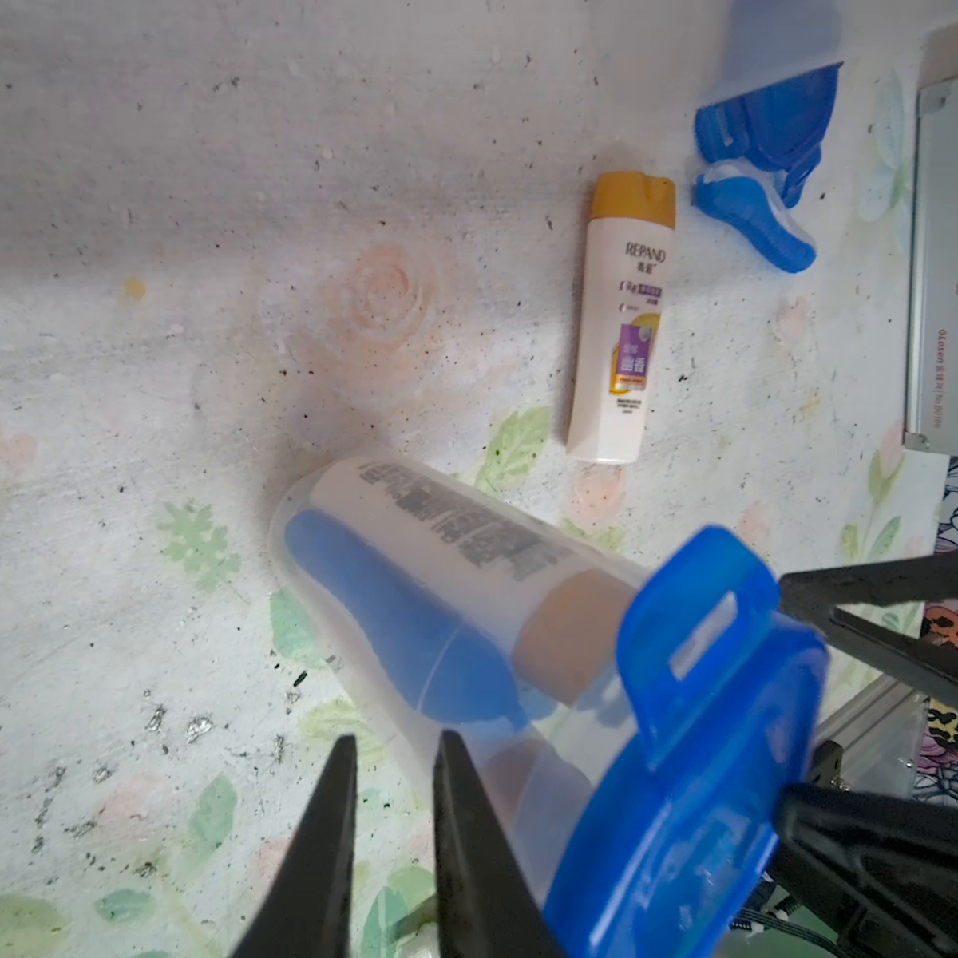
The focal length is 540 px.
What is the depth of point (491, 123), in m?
0.216
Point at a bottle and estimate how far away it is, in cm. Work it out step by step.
Pixel: (630, 234)
Edge pixels: (581, 313), (660, 321)
Size in the image = √((660 - 581)² + (321 - 313)²) = 79 px
Actual size ≈ 3.6 cm
Distance from the camera = focal length · actual size / size in the image = 540 · 3.6 / 79 = 24.6 cm
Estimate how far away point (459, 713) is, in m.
0.111
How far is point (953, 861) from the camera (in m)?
0.101
